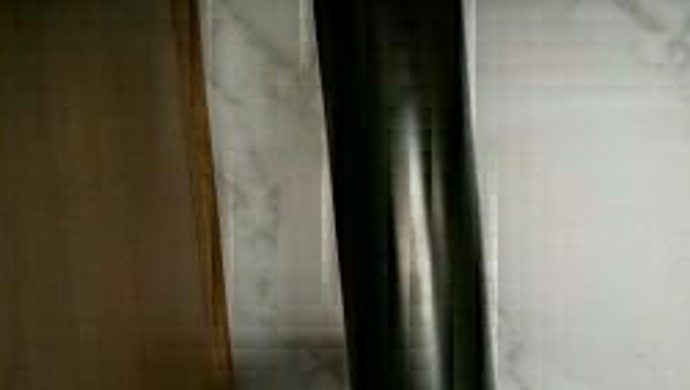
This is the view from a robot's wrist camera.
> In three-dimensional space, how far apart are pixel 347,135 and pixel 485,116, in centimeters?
~8.6 cm
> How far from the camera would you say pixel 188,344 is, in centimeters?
~18.2 cm
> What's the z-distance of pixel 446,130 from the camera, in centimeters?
~11.8 cm
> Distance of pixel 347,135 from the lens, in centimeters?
~11.9 cm
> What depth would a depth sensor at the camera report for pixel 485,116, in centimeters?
~19.9 cm
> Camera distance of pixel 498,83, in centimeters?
~19.7 cm
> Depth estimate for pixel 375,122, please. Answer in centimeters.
~11.7 cm
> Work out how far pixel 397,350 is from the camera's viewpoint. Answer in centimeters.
~12.0 cm
